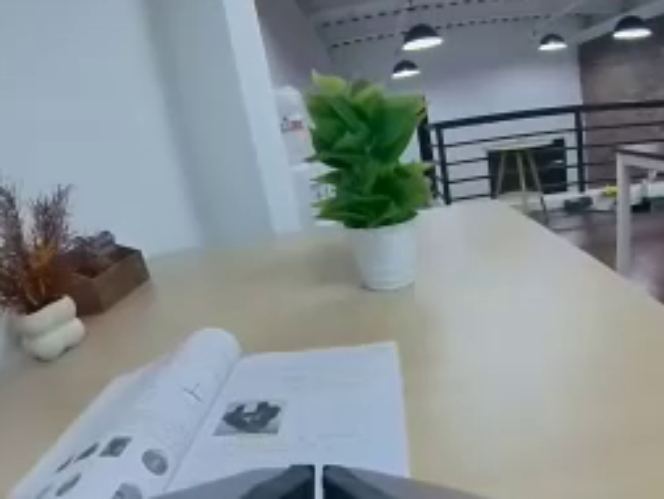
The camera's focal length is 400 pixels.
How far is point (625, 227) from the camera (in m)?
1.837
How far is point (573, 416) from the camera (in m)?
0.261
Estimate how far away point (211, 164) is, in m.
1.539
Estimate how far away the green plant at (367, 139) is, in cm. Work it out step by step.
Real span: about 18.3 cm
Edges: (362, 83), (375, 227)
Apparent span = sqrt((375 - 362)^2 + (227 - 83)^2) = 145 px
Distance from the camera = focal length * real span / apparent span = 400 * 18.3 / 145 = 50.5 cm
